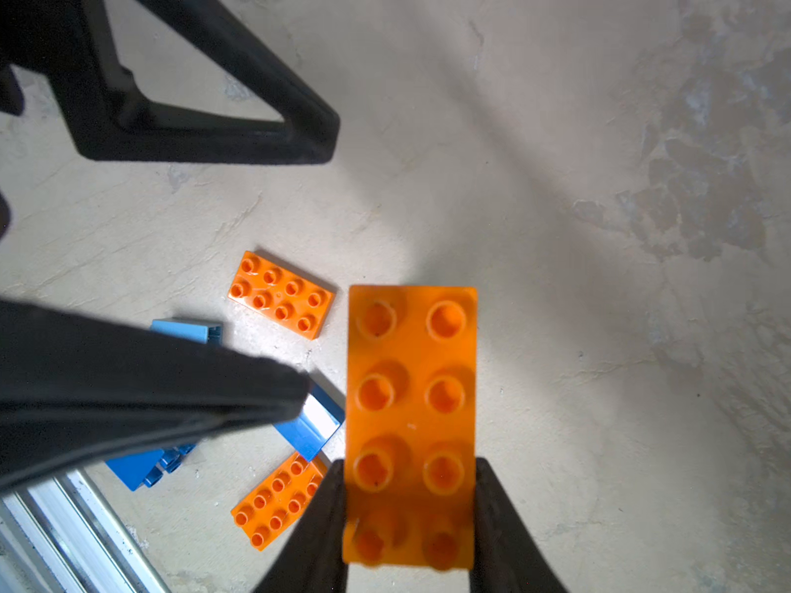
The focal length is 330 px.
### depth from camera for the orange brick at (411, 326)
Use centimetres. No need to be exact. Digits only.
9

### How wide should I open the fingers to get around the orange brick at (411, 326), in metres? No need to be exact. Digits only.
0.03

